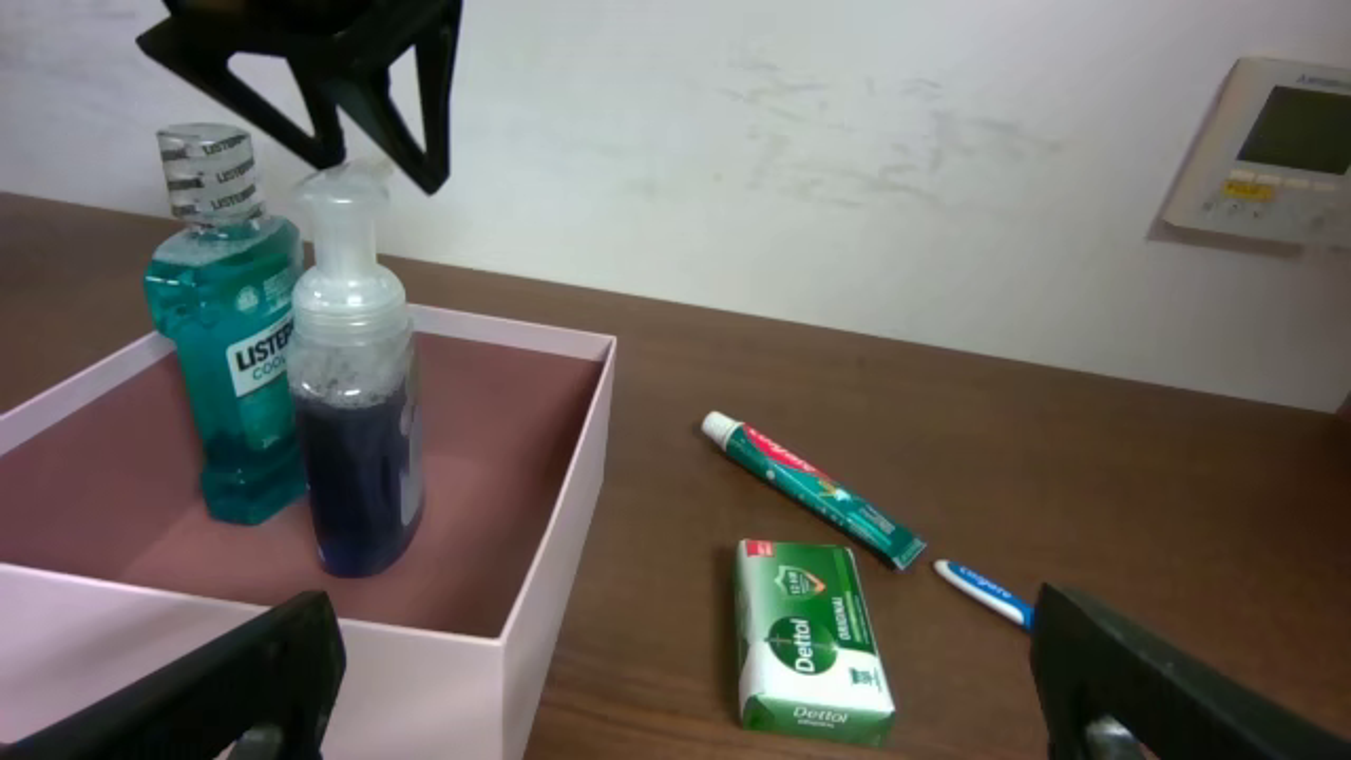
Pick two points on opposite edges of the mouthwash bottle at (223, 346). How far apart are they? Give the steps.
True size ≈ 17.5 cm
Edges: (220, 124), (227, 519)
Apparent size = √((227 - 220)² + (519 - 124)²) = 395 px
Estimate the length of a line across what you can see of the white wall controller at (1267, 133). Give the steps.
True size ≈ 12.7 cm
Edges: (1255, 236), (1277, 62)
Apparent size = √((1277 - 1255)² + (236 - 62)²) = 175 px
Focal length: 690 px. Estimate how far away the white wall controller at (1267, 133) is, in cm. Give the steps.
Distance = focal length × true size / apparent size = 690 × 12.7 / 175 = 50.1 cm
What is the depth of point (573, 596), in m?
0.315
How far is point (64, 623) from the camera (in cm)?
18.3
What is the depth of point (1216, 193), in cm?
52.1
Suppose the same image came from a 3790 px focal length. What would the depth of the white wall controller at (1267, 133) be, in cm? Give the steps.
Distance = focal length × true size / apparent size = 3790 × 12.7 / 175 = 275.0 cm
